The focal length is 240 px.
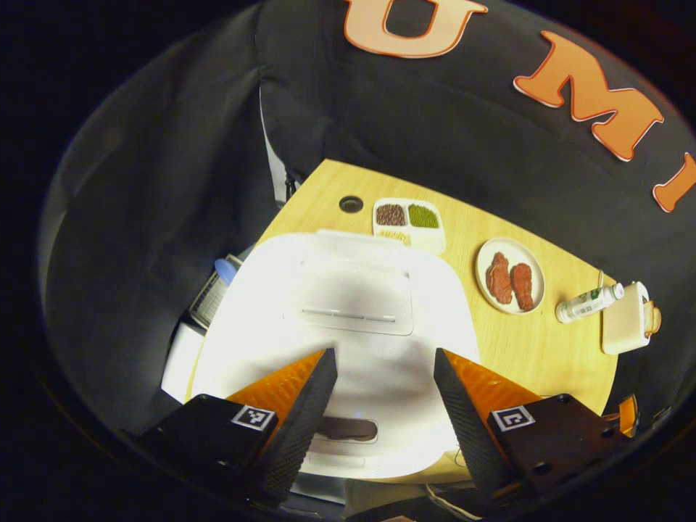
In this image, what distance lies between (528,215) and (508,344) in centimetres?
38.4

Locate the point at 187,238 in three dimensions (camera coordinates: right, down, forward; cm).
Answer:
(-60.8, -9.3, 71.8)

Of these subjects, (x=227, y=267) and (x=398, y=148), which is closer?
(x=398, y=148)

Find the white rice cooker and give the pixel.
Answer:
(348, 341)

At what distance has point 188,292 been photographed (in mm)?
867

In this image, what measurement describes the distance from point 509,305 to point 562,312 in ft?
0.63

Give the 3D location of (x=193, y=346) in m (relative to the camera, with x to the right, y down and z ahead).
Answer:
(-0.800, 0.475, 0.912)

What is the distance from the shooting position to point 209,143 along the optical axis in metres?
0.56

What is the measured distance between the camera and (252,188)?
953 mm

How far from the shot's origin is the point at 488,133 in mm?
363

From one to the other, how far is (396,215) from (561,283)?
0.54 m

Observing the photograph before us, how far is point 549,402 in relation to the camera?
5.3cm

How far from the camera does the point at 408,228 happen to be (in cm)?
52.1

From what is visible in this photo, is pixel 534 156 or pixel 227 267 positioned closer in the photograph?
pixel 534 156

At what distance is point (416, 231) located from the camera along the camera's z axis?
1.698ft

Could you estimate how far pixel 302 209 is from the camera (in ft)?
1.83

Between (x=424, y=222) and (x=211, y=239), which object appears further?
(x=211, y=239)

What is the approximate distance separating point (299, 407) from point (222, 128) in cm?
84.5
